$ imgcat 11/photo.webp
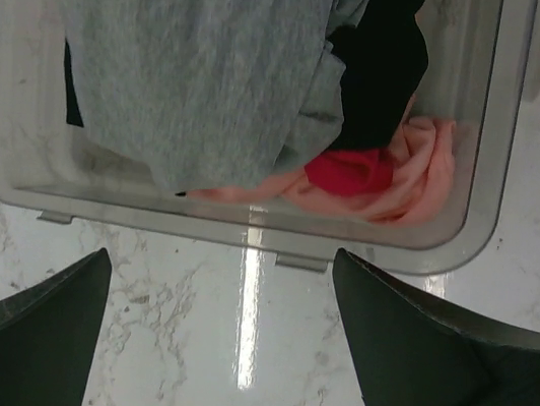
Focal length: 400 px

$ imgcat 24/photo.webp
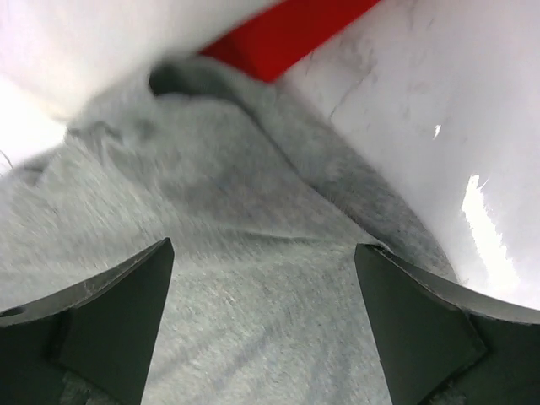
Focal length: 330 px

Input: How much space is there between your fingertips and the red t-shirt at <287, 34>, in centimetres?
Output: 8.7
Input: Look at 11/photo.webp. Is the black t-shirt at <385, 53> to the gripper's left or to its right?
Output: right
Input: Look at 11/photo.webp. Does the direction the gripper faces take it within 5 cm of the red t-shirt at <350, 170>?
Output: no
